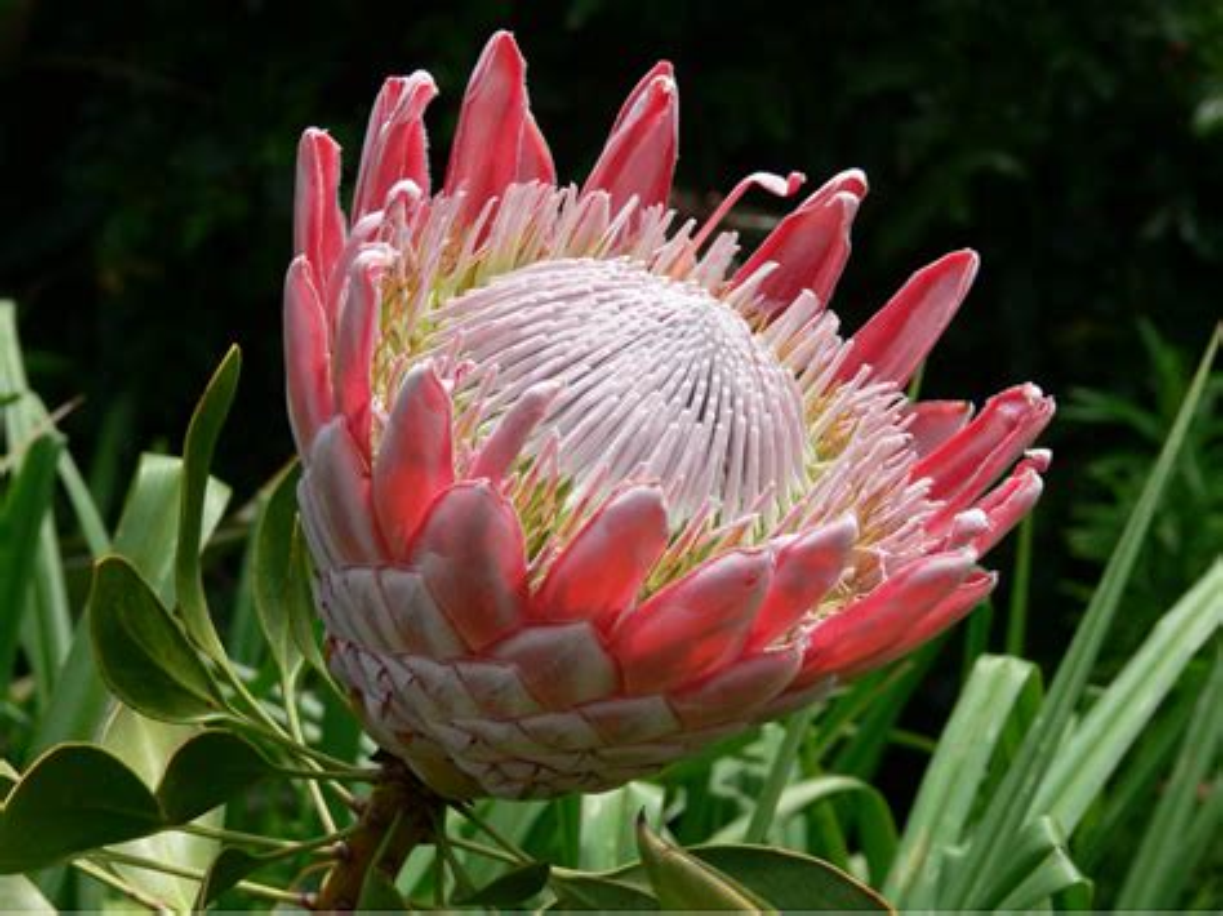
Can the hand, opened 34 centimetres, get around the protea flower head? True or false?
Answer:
True
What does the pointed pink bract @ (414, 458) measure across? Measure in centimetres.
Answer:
I'd say 1.5 centimetres.
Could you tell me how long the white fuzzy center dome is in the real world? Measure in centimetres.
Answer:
Somewhere around 7.9 centimetres.
